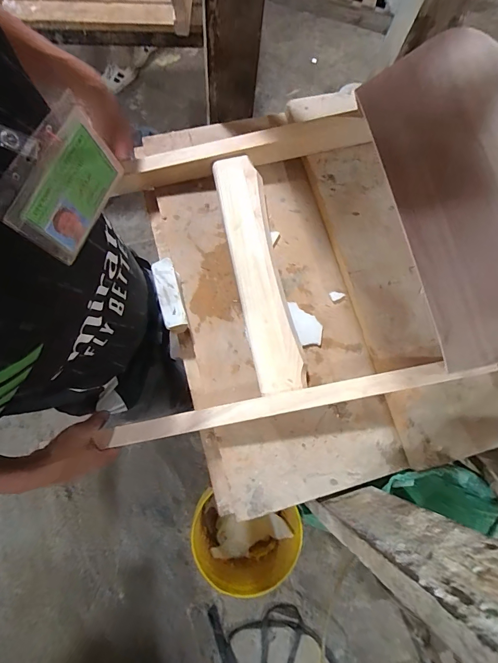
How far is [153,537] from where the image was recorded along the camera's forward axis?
1311 mm

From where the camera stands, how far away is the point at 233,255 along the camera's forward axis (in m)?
0.603

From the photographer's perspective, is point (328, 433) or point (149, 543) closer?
point (328, 433)

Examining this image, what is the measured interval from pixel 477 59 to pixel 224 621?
1667mm

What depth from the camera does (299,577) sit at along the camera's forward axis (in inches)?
51.14

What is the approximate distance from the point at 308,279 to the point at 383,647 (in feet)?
4.711

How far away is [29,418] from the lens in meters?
1.355

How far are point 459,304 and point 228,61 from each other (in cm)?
58.8

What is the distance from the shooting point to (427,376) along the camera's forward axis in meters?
0.536

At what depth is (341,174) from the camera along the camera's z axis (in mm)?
686

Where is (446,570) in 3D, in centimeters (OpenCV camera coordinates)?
(16.8, 20.2, 29.1)

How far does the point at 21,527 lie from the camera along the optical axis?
129.3 centimetres

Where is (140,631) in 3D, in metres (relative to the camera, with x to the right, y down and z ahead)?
(-0.394, 1.090, 1.244)

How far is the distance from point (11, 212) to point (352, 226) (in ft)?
1.893

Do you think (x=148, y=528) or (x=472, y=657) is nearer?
(x=472, y=657)

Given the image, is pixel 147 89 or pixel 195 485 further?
pixel 147 89

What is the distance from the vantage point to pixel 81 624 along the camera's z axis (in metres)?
1.216

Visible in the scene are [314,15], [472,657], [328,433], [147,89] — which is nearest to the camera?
[472,657]

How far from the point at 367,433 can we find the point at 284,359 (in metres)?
0.205

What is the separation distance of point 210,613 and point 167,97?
2.312m

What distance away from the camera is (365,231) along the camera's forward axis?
0.658 m

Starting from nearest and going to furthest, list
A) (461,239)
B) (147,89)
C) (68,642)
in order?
(461,239) < (68,642) < (147,89)

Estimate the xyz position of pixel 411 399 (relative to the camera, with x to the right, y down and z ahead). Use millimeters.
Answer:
(278, 116, 587)
